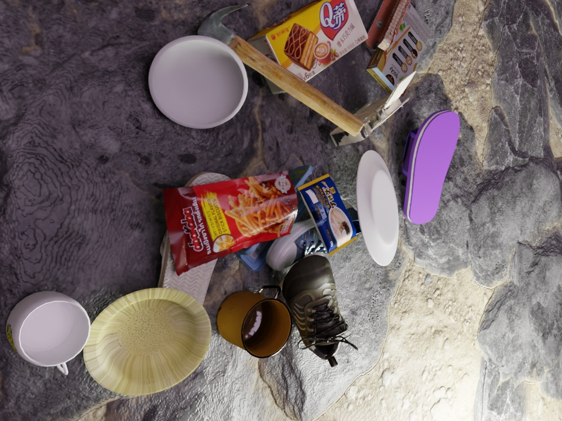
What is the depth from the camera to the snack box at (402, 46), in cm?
119.2
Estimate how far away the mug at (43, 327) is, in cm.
73.1
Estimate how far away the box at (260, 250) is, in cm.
98.1
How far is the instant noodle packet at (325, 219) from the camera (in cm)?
98.0
